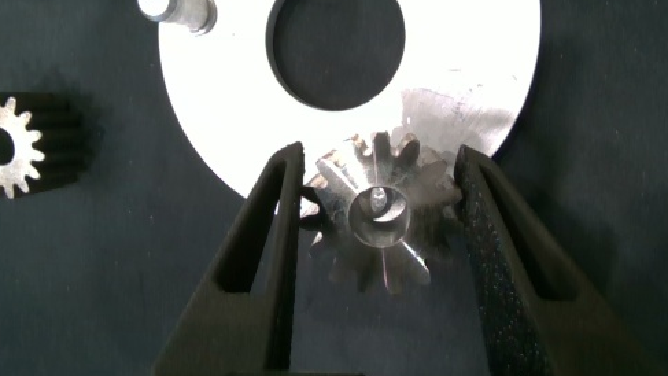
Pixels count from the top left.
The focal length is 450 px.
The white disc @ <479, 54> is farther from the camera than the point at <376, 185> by 3.9 cm.
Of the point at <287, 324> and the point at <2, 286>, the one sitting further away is the point at <2, 286>.
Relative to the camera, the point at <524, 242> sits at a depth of 9.2 cm.
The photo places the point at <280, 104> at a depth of 16.3 cm.
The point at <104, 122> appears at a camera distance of 18.9 cm.
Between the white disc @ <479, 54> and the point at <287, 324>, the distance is 11.0 cm.
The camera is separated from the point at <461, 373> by 17.9 cm.
